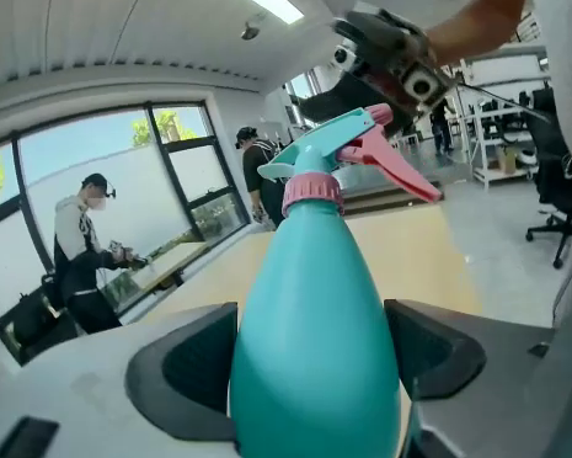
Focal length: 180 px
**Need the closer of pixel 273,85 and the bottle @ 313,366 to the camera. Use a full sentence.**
When pixel 273,85 and the bottle @ 313,366 are compared by distance to the camera, the closer is the bottle @ 313,366.

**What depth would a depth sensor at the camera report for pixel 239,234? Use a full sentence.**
The z-distance from the camera to pixel 239,234 is 2.91 m.

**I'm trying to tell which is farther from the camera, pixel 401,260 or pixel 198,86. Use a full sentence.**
Of the two, pixel 401,260 and pixel 198,86, the farther is pixel 198,86.

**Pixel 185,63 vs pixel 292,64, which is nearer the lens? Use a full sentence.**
Between pixel 185,63 and pixel 292,64, the one closer to the camera is pixel 185,63.

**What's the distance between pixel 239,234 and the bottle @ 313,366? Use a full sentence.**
The Euclidean distance from pixel 239,234 to the bottle @ 313,366 measures 2.95 m.

